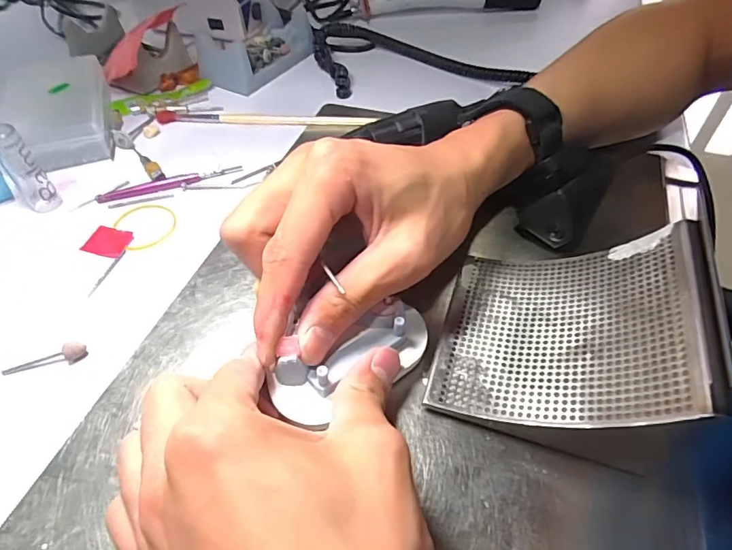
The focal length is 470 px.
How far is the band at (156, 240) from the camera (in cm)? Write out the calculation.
Edges: (126, 247), (177, 219)
Physical size parallel to the image plane ≈ 3.8 cm
Size in the image = √((177 - 126)² + (247 - 219)²) = 58 px
Depth = focal length · physical size / size in the image = 470 · 3.8 / 58 = 30.8 cm
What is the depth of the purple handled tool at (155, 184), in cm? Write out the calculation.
Edges: (91, 200), (242, 169)
Physical size parallel to the image plane ≈ 10.8 cm
Size in the image = √((242 - 91)² + (200 - 169)²) = 154 px
Depth = focal length · physical size / size in the image = 470 · 10.8 / 154 = 33.0 cm
